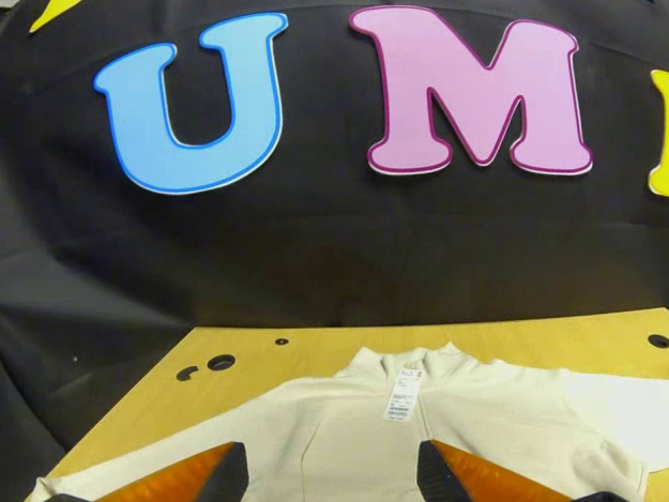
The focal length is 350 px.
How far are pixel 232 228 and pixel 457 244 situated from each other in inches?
14.20

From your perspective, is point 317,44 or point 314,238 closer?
point 317,44

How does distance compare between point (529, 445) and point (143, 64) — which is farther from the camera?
point (143, 64)

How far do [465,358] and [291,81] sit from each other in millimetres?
528

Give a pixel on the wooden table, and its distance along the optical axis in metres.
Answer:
(291, 348), 0.580 metres

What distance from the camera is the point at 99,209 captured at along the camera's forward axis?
1.756ft

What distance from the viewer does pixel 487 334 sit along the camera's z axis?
21.82 inches

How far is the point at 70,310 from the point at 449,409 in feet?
2.50

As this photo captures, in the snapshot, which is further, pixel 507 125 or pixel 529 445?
pixel 507 125

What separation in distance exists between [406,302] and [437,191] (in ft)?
0.77

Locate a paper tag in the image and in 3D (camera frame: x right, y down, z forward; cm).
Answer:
(401, 396), at (9.1, 21.7, 41.1)

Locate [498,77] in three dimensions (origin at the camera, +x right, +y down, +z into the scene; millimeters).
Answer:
(222, -283, 381)

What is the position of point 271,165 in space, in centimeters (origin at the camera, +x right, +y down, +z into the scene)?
(-9.1, -14.4, 48.4)

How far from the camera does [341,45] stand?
1.297 feet

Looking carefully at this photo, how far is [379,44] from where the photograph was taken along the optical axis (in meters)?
0.39

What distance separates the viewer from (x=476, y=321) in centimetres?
58.9

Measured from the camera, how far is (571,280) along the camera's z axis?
521 millimetres

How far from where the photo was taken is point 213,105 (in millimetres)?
443

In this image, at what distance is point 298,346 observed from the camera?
586 millimetres
